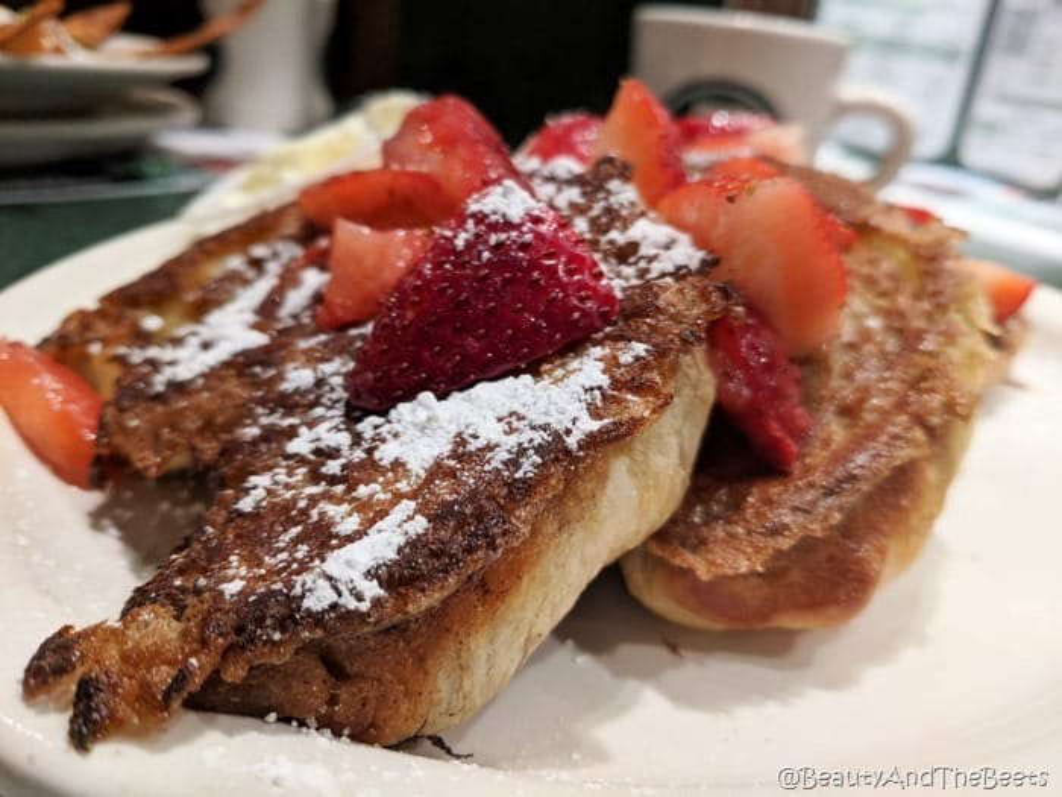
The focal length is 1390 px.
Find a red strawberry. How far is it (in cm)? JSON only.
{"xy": [481, 302], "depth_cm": 20.9}
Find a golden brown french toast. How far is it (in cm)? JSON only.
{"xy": [387, 500], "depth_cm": 19.3}
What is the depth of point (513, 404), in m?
0.20
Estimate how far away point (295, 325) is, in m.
0.24
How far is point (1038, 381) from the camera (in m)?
0.30
